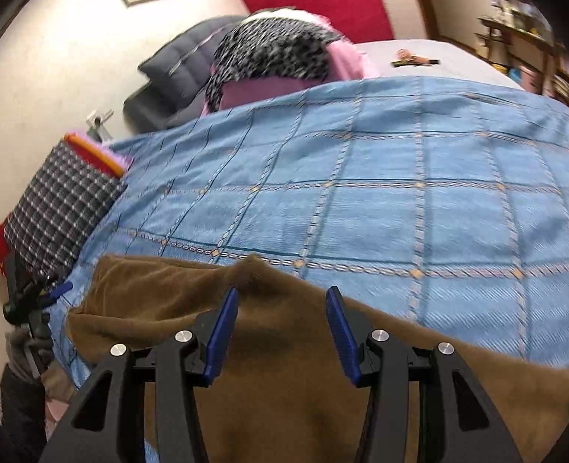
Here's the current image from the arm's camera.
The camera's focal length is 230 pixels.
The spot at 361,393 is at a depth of 14.2 cm.
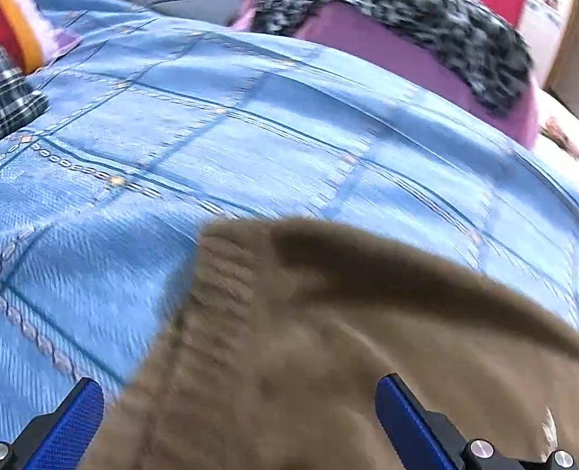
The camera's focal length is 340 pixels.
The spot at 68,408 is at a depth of 7.3 cm.
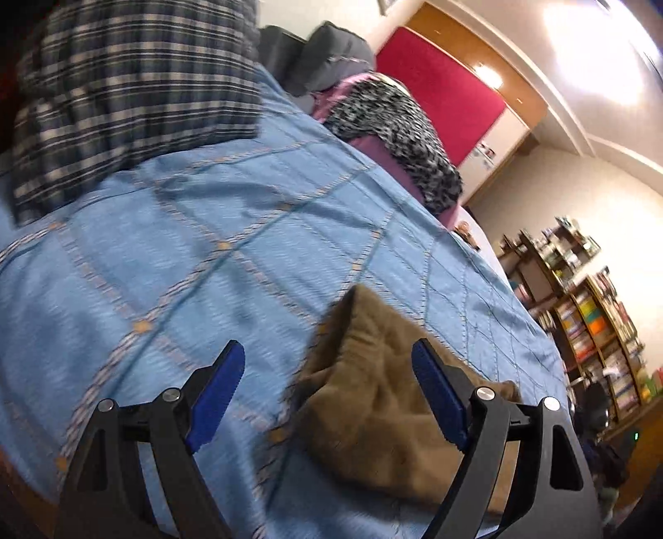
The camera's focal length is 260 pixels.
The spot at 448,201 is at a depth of 102.9 cm.
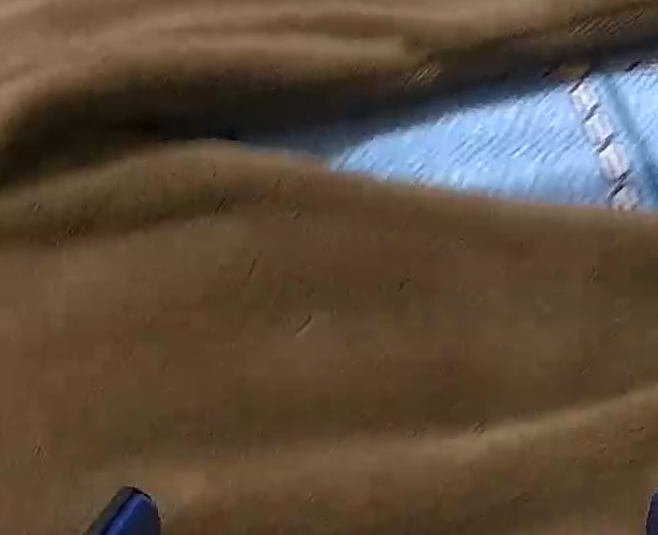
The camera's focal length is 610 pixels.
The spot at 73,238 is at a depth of 17.5 cm.
